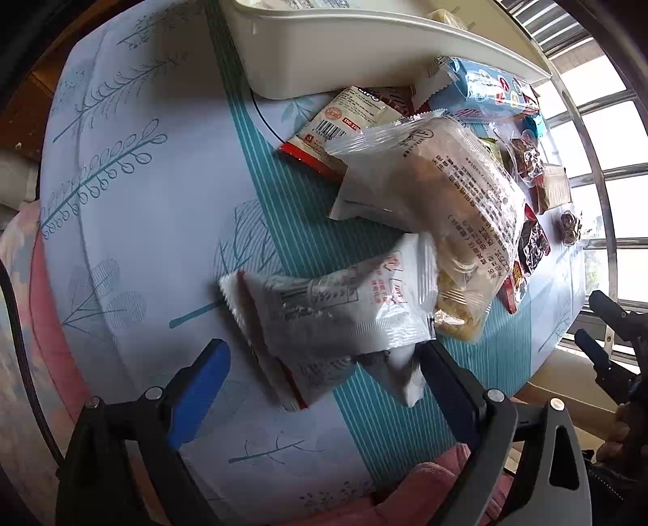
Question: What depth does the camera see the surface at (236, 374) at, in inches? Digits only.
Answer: 5.9

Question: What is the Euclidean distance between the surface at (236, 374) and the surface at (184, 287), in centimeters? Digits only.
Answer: 6.7

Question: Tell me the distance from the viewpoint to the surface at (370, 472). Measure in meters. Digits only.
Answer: 0.177

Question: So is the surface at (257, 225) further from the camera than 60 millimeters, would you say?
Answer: Yes.

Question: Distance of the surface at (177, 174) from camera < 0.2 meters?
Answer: Yes.

